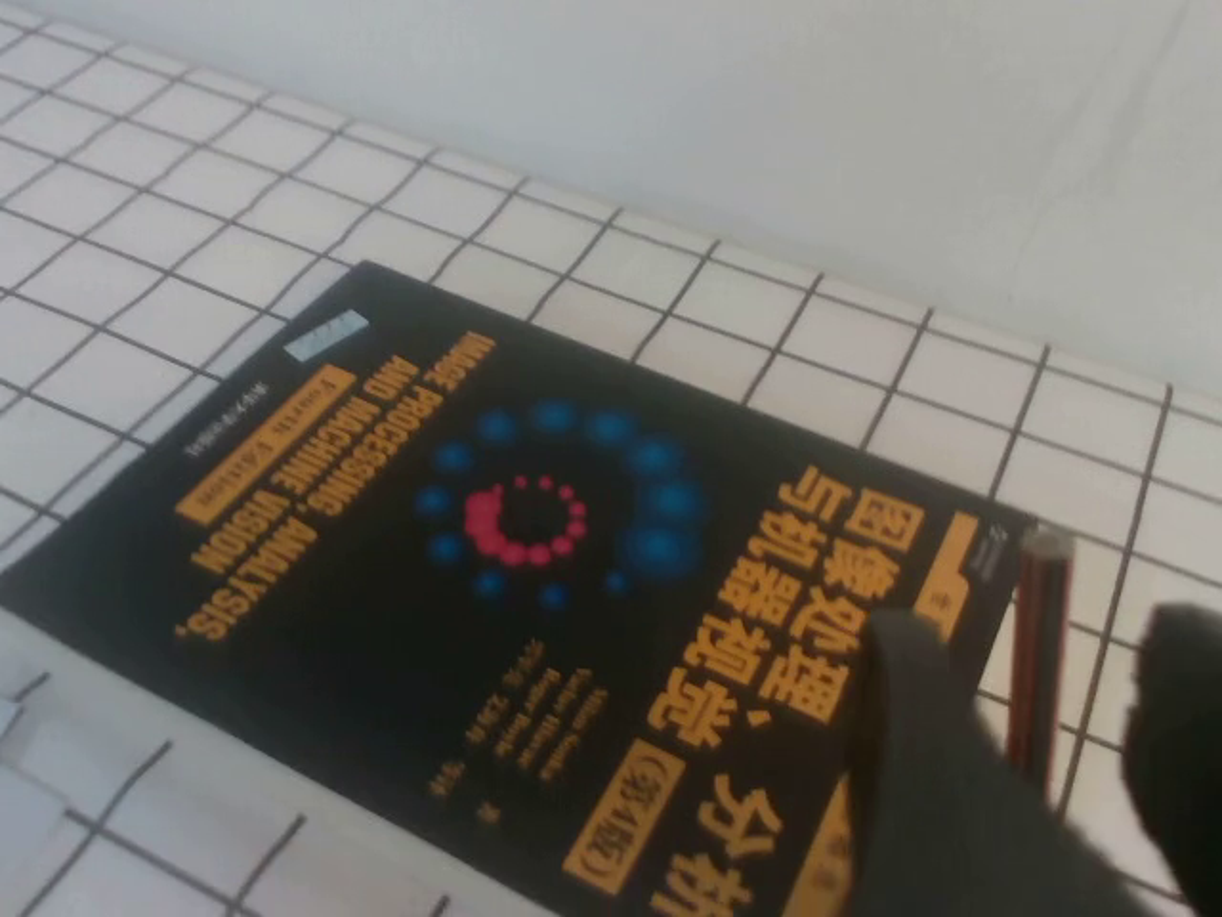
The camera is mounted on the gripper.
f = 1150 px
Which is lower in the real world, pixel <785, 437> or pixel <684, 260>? Pixel <684, 260>.
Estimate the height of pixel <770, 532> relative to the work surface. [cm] 3.2 centimeters.
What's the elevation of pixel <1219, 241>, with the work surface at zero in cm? 6.3 centimeters.
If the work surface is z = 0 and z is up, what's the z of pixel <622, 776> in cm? 3.2 centimeters.
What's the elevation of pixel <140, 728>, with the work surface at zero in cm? 0.0 centimeters.
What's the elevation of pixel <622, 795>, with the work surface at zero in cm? 3.2 centimeters.
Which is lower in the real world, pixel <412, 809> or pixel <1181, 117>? Pixel <412, 809>.
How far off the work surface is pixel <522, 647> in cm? 3.2 centimeters.
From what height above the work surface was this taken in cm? 30.9 centimeters.
